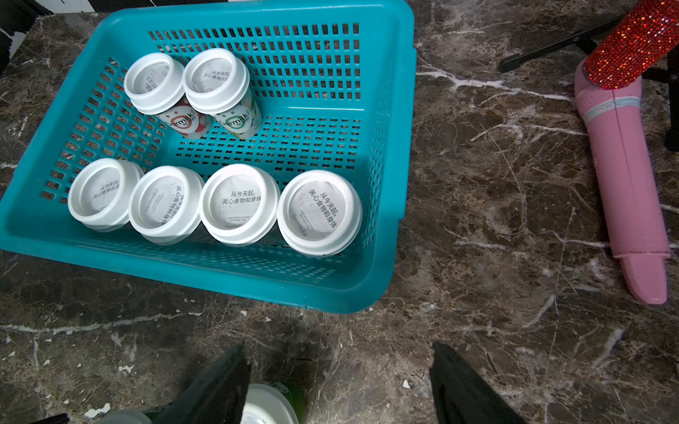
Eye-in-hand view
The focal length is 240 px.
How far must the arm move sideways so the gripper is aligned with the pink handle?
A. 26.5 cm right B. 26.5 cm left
A
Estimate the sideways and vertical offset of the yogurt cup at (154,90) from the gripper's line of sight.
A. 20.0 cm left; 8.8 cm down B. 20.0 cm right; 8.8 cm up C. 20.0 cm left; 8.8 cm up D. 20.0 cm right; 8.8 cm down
C
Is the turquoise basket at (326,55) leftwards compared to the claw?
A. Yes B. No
A
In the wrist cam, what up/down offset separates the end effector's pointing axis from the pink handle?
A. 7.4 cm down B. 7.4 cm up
B
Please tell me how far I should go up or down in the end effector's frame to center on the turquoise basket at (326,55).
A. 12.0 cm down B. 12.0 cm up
B
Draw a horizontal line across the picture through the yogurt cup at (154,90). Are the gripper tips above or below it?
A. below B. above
A
